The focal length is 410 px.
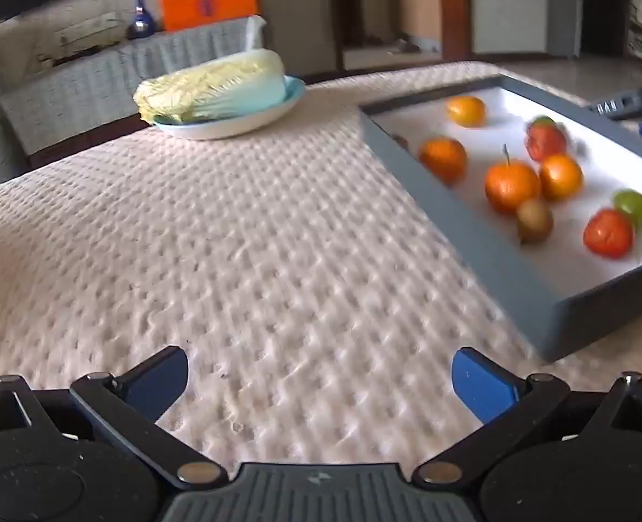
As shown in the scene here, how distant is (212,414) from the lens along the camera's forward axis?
185mm

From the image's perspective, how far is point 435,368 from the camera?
0.646 ft

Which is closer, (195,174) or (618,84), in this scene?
(195,174)

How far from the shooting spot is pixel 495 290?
8.62 inches

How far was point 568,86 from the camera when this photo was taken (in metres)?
2.394

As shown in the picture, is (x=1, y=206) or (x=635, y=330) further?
(x=1, y=206)

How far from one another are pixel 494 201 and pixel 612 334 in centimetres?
12.7

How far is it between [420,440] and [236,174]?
0.306m

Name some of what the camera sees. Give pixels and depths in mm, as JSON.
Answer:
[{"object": "fruits", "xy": [511, 185], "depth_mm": 261}, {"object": "waffle-textured cloth", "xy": [212, 252], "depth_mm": 292}, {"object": "grey tray", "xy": [475, 240], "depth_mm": 228}]

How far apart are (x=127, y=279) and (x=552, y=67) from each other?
365.1 cm

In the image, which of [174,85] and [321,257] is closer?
[321,257]

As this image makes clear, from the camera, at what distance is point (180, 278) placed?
0.892ft

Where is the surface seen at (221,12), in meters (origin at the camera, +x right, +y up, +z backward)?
(-0.424, 1.056, -1.474)

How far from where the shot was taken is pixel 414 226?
297mm

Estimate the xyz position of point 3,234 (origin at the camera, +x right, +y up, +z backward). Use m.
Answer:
(-0.349, 0.028, -0.349)

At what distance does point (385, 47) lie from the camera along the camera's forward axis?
3.280m

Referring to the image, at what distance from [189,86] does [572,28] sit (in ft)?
11.857

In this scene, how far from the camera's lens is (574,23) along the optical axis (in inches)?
101.44
